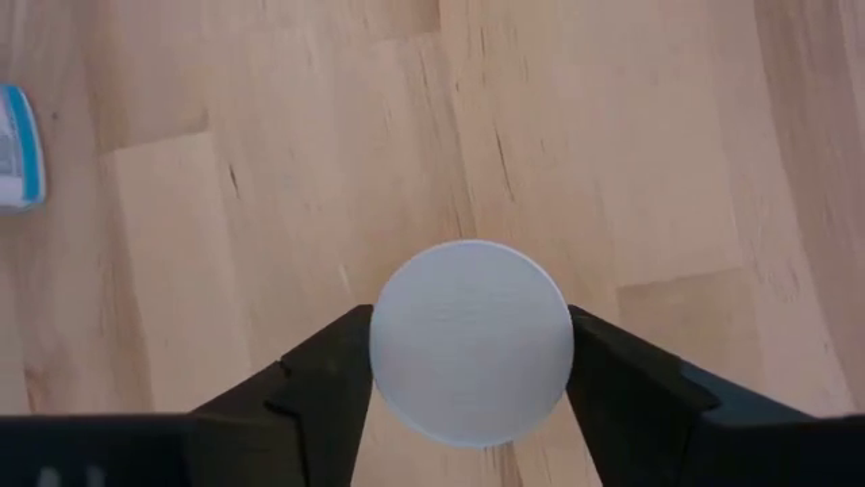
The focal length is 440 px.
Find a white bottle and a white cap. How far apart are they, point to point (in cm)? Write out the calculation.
White bottle: pixel (22, 167), depth: about 16.2 cm
White cap: pixel (469, 329), depth: about 9.5 cm
Gap across the image: about 16.7 cm
Depth gap = 16.2 - 9.5 = 6.7 cm
Distance = sqrt(gap across the image^2 + depth gap^2) = sqrt(16.7^2 + 6.7^2) = 18.0 cm
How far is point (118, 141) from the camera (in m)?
0.17
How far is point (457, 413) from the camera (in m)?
0.09
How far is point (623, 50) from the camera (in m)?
0.16
